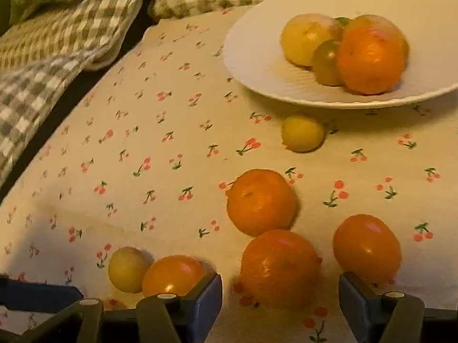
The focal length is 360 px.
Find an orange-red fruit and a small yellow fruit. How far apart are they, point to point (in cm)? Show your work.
Orange-red fruit: at (367, 247), depth ≈ 15.8 cm
Small yellow fruit: at (303, 133), depth ≈ 22.1 cm
Offset across the image ≈ 6.8 cm
Depth offset = 22.1 − 15.8 = 6.3 cm
Straight-line distance = √(offset across the image² + depth offset²) = √(6.8² + 6.3²) = 9.3 cm
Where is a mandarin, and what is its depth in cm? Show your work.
Pixel: (279, 268)
Opposite edges: (242, 255), (318, 283)
Apparent size = √((318 − 242)² + (283 − 255)²) = 81 px
Actual size ≈ 3.8 cm
Distance = focal length × actual size ÷ apparent size = 360 × 3.8 ÷ 81 = 16.9 cm
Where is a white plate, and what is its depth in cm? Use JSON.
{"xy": [448, 18], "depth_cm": 24.4}
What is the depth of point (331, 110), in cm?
25.2
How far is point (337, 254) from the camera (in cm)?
16.7
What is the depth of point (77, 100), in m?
0.365
